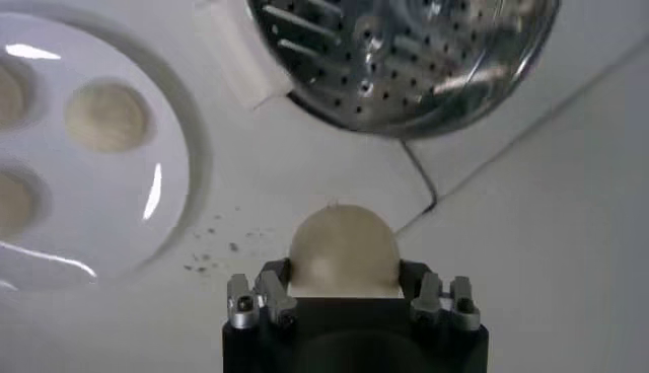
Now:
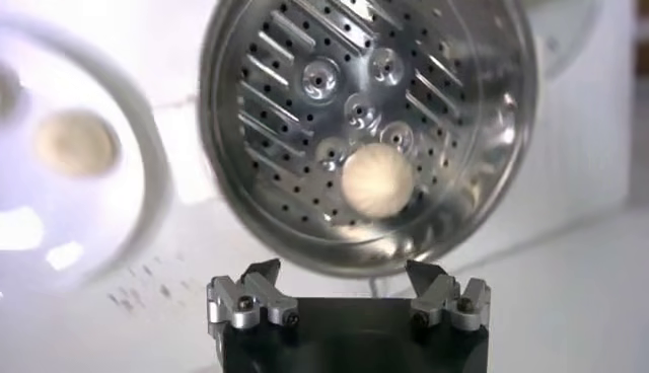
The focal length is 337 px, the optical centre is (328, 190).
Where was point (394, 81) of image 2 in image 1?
out of view
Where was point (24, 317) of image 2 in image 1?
[114, 305]
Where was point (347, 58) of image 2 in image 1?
out of view
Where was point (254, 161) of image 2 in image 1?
[297, 57]
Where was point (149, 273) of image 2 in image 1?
[213, 232]
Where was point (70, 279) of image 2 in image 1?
[143, 257]
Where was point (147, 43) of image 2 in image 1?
out of view
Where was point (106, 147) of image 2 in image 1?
[136, 111]
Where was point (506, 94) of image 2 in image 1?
out of view
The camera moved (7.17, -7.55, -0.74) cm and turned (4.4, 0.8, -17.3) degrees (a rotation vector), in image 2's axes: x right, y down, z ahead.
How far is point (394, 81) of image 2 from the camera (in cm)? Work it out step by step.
Match in image 1: out of view, so can't triangulate
Depth by eye ≈ 34.5 cm
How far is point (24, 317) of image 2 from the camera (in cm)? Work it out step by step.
Match in image 1: (114, 305)
Lens distortion: small
Without the rotation = (114, 305) rotated by (-4.4, -0.8, 17.3) degrees = (73, 263)
Disparity in y = 263 - 317 = -54 px
Pixels from centre = 263 - 190 = 73 px
Depth = (focal length × move down - pixels from centre × move ahead) / disparity = (337 × (-7.55) - 73 × (-0.74)) / (-54) = (-2544.35 - (-54.02)) / (-54) = -2490.33 / (-54) = 46.1 cm
